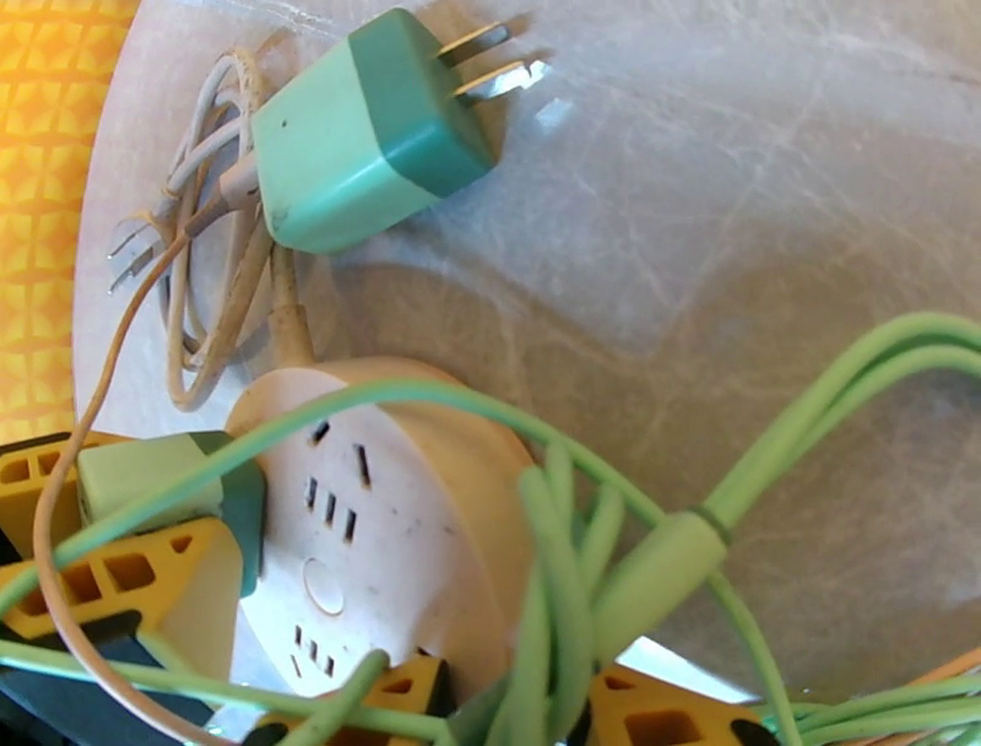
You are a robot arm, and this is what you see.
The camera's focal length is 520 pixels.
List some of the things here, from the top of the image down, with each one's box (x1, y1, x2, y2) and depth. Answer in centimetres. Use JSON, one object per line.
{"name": "white power cord", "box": [110, 49, 310, 411], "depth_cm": 14.8}
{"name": "white round power strip", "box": [227, 358, 532, 699], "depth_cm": 8.9}

